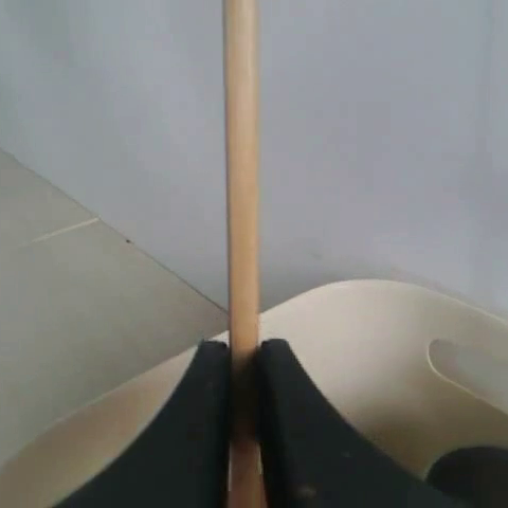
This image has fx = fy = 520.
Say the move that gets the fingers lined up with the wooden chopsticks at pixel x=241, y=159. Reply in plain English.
0 mm left and 51 mm up to line up with the wooden chopsticks at pixel x=241, y=159.

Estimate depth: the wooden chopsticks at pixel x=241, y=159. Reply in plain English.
102 mm, roughly.

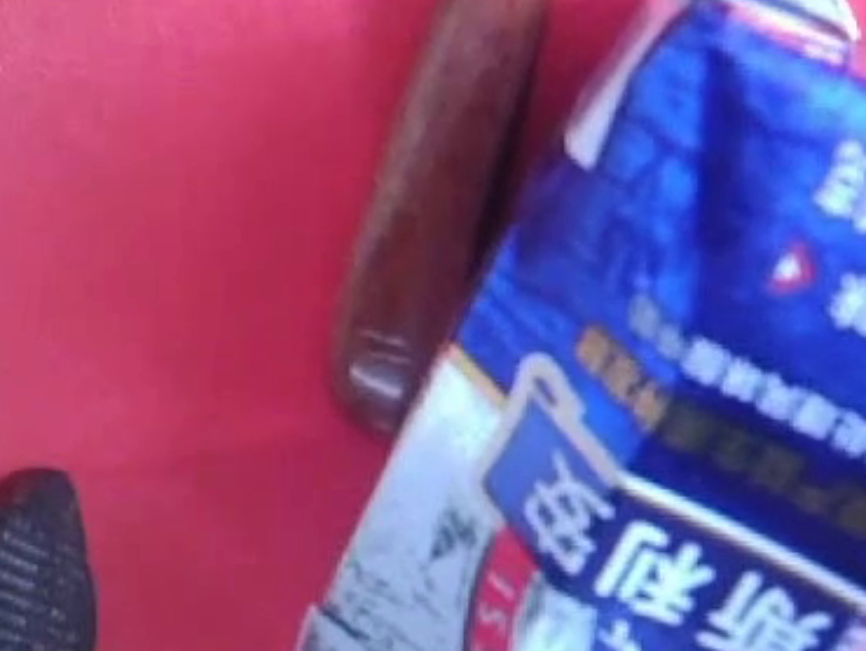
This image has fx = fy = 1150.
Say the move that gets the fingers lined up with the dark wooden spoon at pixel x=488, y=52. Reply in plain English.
6 mm left and 48 mm up to line up with the dark wooden spoon at pixel x=488, y=52.

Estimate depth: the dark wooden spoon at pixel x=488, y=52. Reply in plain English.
117 mm, roughly.

